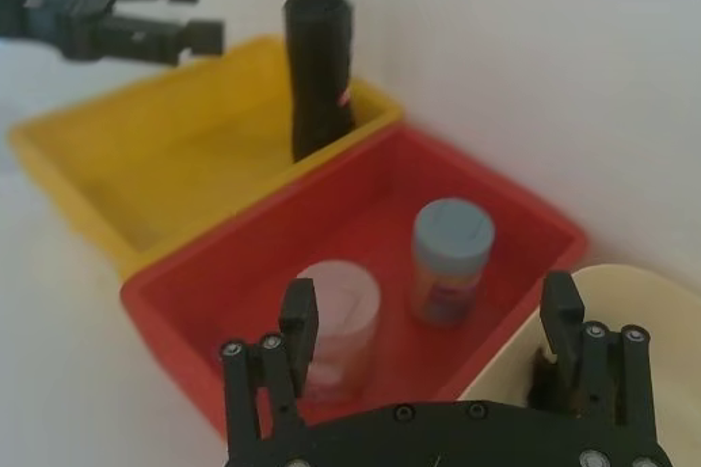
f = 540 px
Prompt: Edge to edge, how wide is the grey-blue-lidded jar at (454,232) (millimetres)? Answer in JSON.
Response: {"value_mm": 43}

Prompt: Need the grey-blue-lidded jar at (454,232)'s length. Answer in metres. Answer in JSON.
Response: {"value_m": 0.086}

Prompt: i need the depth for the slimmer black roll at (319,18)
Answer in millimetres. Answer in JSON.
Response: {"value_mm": 346}

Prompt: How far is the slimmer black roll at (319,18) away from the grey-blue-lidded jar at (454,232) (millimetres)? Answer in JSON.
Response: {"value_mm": 164}

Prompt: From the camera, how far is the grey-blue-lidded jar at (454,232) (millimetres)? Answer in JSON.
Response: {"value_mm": 325}

